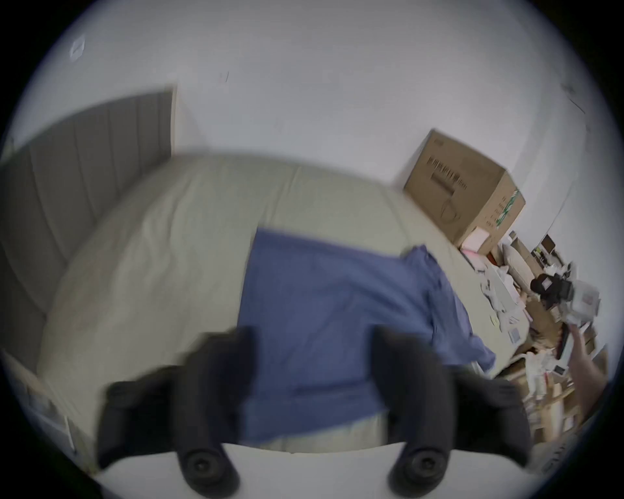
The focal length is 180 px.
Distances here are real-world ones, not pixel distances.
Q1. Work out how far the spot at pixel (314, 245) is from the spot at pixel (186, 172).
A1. 59 cm.

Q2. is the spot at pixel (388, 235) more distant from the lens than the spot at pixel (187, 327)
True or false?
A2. True.

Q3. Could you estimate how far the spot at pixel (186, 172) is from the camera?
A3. 58 cm.

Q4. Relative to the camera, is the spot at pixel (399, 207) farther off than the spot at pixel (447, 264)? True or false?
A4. True.

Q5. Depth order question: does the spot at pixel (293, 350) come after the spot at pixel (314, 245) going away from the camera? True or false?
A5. False.

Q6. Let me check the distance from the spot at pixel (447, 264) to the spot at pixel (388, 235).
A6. 29 cm.

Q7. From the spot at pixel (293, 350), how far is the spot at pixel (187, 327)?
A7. 18 cm.

